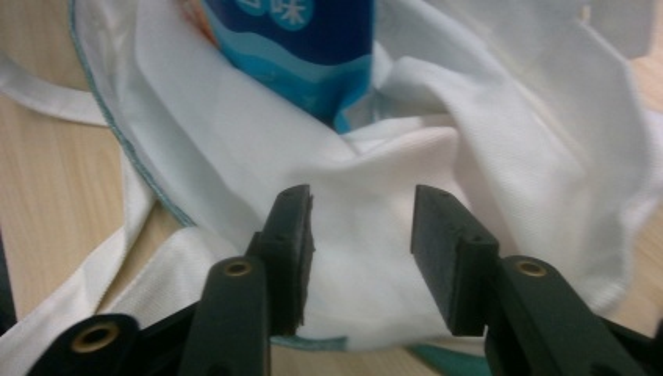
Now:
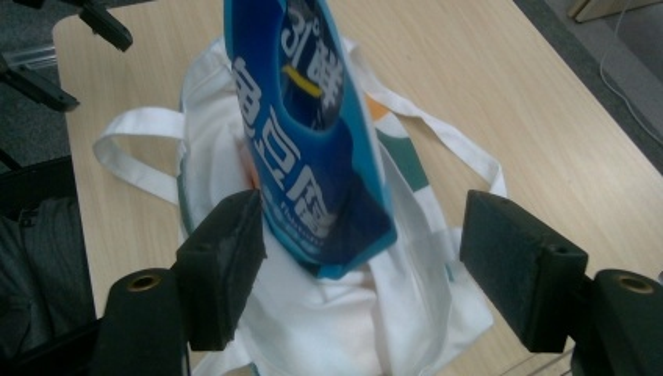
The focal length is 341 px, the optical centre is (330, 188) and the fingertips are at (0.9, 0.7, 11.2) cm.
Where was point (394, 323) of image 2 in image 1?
[508, 165]
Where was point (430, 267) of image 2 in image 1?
[548, 53]
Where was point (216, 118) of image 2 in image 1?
out of view
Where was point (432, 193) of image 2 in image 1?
out of view
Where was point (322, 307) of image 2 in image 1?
[355, 163]
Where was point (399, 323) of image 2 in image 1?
[518, 163]
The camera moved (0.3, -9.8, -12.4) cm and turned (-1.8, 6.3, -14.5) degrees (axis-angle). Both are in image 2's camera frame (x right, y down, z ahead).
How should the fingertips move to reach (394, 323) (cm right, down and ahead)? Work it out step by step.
In image 1: (508, 165)
Lens distortion: small
Corrected for the turn = (508, 165) rotated by (1.8, -6.3, 14.5) degrees = (465, 194)
Disparity in y = 194 - 323 = -129 px
Pixels from centre = 194 - 188 = 6 px
Depth = (focal length * move down - pixels from centre * move ahead) / disparity = (341 * (-9.8) - 6 * (-12.4)) / (-129) = (-3341.8 - (-74.4)) / (-129) = -3267.4 / (-129) = 25.3 cm
Right of the camera = (x - centre x) * depth / focal length = (394 - 330) * 25.3 / 341 = 4.7 cm
Down from the camera = (y - centre y) * depth / focal length = (323 - 188) * 25.3 / 341 = 10.0 cm
From the fingertips = (right, down, depth) - fingertips = (4.7, 10.0, 25.3) - (0.9, 0.7, 11.2) = (3.8, 9.3, 14.1) cm
If I closed now, would that point be between the fingertips? no
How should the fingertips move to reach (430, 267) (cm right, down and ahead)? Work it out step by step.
In image 1: (548, 53)
Lens distortion: small
Corrected for the turn = (548, 53) rotated by (1.8, -6.3, 14.5) degrees = (527, 101)
Disparity in y = 101 - 267 = -166 px
Pixels from centre = 101 - 188 = -87 px
Depth = (focal length * move down - pixels from centre * move ahead) / disparity = (341 * (-9.8) - (-87) * (-12.4)) / (-166) = (-3341.8 - 1078.8) / (-166) = -4420.6 / (-166) = 26.6 cm
Right of the camera = (x - centre x) * depth / focal length = (430 - 330) * 26.6 / 341 = 7.8 cm
Down from the camera = (y - centre y) * depth / focal length = (267 - 188) * 26.6 / 341 = 6.2 cm
From the fingertips = (right, down, depth) - fingertips = (7.8, 6.2, 26.6) - (0.9, 0.7, 11.2) = (6.9, 5.5, 15.4) cm
If I closed now, would that point be between the fingertips? no
